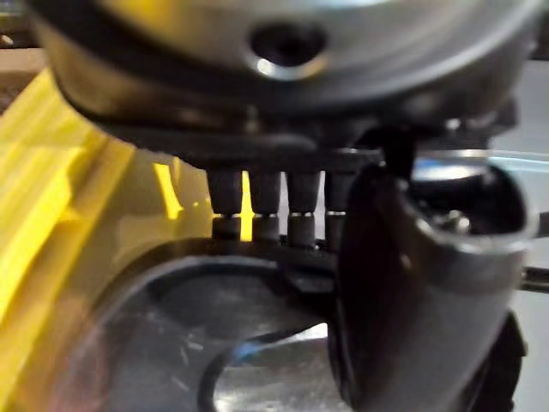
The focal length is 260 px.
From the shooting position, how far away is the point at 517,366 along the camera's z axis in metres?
0.162

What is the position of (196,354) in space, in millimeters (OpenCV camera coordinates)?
(-31, 46, 91)

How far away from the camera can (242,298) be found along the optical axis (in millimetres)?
88

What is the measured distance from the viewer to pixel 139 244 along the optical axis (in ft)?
0.387

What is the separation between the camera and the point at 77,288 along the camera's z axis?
0.298 feet

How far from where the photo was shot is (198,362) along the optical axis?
0.092 metres

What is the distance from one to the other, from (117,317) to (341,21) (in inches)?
3.69

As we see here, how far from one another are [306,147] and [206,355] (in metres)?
0.080

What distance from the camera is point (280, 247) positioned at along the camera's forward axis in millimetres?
92

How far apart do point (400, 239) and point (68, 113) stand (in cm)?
12.0

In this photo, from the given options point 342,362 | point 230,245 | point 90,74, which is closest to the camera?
point 90,74

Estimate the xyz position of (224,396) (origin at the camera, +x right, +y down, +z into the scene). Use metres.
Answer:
(-0.023, 0.065, 0.098)

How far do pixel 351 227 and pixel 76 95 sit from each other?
62mm

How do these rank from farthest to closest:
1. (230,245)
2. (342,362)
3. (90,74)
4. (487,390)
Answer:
(487,390) → (230,245) → (342,362) → (90,74)

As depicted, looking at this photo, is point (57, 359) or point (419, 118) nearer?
point (419, 118)

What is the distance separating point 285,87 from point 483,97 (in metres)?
0.036

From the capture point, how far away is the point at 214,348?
0.091 metres

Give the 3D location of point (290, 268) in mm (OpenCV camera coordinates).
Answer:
(2, 15, 85)

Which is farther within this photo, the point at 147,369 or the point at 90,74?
the point at 147,369

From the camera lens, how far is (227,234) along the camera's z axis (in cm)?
11.4

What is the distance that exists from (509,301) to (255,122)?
0.055 metres

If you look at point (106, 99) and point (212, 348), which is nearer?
point (106, 99)

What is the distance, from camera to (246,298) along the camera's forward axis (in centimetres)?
8.8
